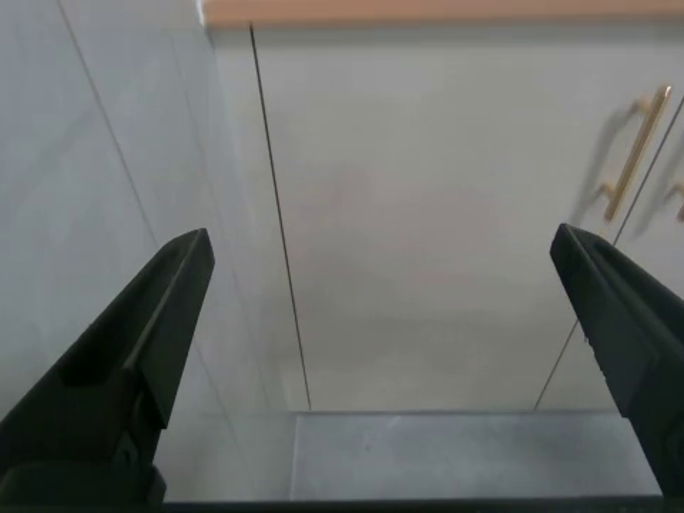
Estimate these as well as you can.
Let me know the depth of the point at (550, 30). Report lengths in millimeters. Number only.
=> 361
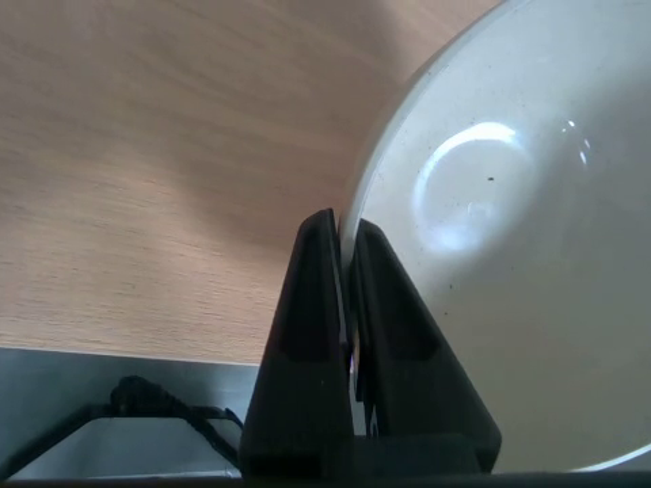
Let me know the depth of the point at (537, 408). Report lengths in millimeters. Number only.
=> 150
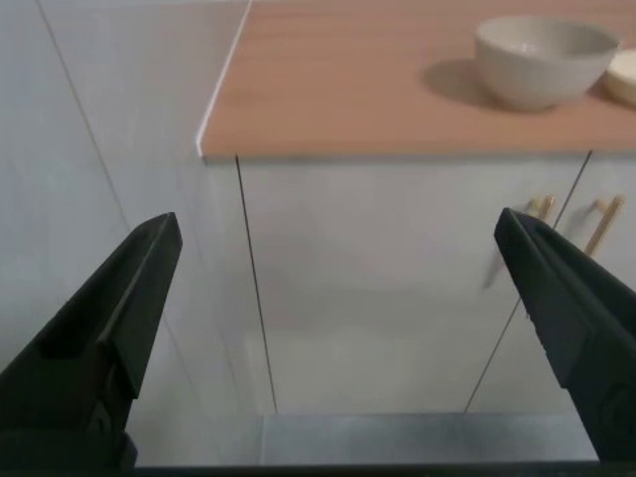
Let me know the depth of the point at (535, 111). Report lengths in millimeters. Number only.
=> 474
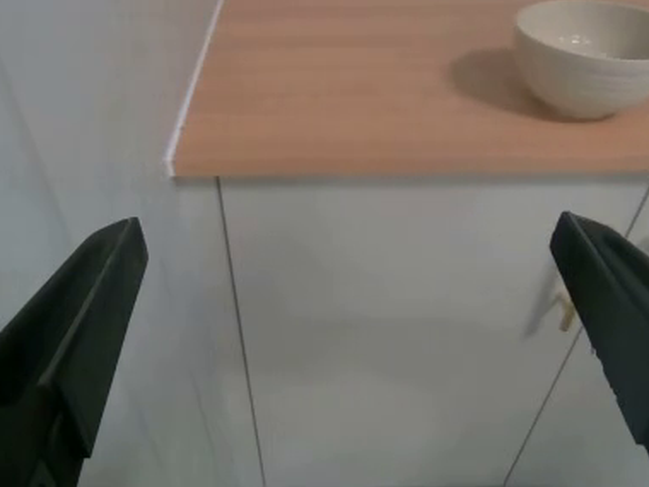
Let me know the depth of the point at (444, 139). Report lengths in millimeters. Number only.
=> 458
